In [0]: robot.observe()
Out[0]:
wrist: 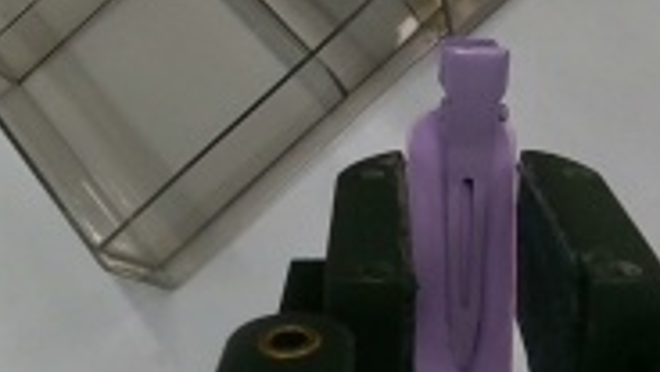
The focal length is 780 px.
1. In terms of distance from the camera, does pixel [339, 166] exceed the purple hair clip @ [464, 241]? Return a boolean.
True
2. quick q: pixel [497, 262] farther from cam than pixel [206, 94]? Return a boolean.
False
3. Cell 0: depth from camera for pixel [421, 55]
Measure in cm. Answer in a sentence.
The photo places pixel [421, 55] at a depth of 19.6 centimeters.
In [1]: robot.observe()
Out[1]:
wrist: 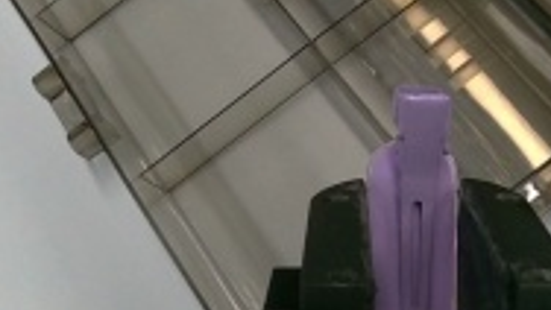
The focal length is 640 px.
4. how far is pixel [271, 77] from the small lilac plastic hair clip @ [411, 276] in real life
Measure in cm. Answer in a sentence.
Pixel [271, 77] lies at a distance from the small lilac plastic hair clip @ [411, 276] of about 12.2 centimeters.
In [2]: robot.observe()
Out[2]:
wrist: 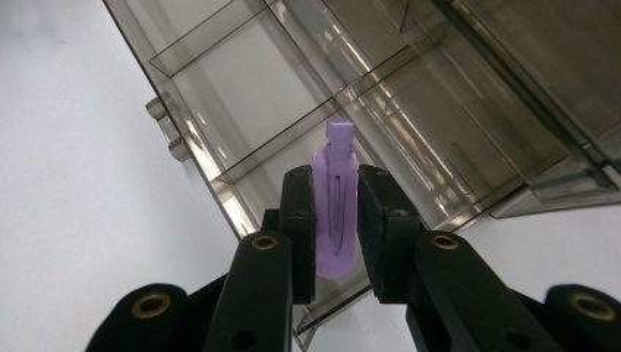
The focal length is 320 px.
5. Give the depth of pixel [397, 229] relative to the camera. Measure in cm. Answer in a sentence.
From where the picture was taken, pixel [397, 229] is about 7.6 centimeters away.
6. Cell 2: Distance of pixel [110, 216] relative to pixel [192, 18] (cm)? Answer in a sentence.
distance from pixel [192, 18] to pixel [110, 216] is roughly 11.7 centimeters
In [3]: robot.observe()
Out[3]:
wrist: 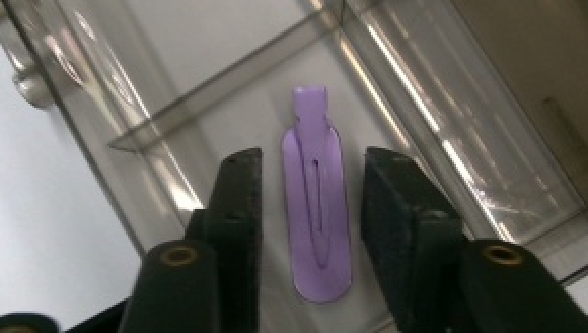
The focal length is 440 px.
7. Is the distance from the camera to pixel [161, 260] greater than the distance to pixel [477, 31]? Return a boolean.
False
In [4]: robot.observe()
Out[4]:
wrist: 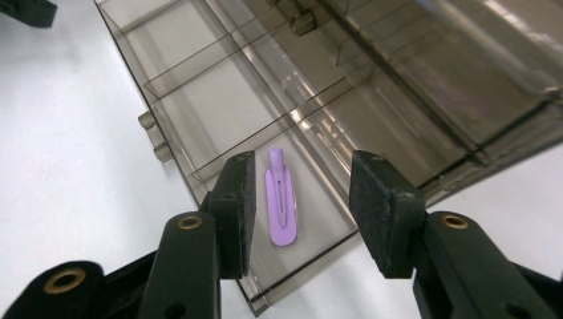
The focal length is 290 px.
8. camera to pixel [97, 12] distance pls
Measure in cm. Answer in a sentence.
In camera coordinates, pixel [97, 12] has a depth of 23.3 centimeters.
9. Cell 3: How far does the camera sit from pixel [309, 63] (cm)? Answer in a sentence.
Pixel [309, 63] has a depth from the camera of 11.7 centimeters.
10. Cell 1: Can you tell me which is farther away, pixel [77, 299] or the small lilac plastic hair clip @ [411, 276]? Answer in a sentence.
When pixel [77, 299] and the small lilac plastic hair clip @ [411, 276] are compared by camera distance, the farther is pixel [77, 299].
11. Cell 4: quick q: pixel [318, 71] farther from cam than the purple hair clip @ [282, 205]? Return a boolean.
True
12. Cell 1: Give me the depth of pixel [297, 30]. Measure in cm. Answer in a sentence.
By my estimate, pixel [297, 30] is 21.1 centimeters from the camera.
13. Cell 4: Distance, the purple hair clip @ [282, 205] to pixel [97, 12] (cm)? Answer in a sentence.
The 3D distance between the purple hair clip @ [282, 205] and pixel [97, 12] comes to 22.1 centimeters.
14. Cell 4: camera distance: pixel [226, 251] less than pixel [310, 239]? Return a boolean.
True
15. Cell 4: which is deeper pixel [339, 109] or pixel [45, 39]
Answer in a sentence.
Ranking pixel [339, 109] and pixel [45, 39] by depth, the farther comes out as pixel [45, 39].
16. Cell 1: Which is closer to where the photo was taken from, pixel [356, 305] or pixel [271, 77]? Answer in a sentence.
Between pixel [271, 77] and pixel [356, 305], the nearer to the camera turns out to be pixel [356, 305].
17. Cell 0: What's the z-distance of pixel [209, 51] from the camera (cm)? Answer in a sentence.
Along the camera's viewing axis, pixel [209, 51] is 21.1 centimeters out.
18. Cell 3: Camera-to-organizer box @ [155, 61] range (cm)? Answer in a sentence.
The distance between the lens and the organizer box @ [155, 61] is 11.8 centimeters.
